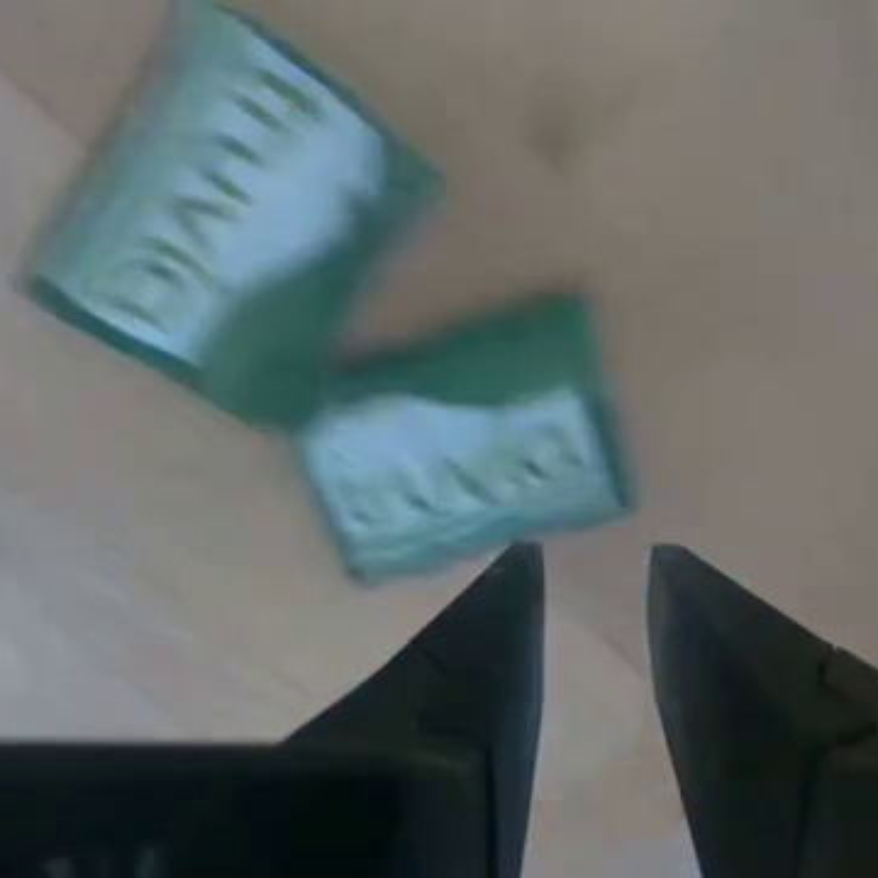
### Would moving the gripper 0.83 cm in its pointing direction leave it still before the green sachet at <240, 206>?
Yes.

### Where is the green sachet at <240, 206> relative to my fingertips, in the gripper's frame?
5.0 cm left / 4.7 cm up / 1.9 cm forward.

